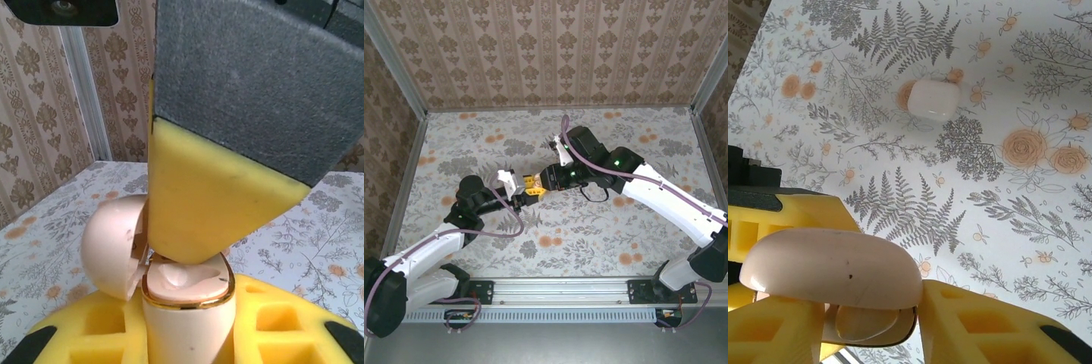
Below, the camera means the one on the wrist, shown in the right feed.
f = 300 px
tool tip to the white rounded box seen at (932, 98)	290mm
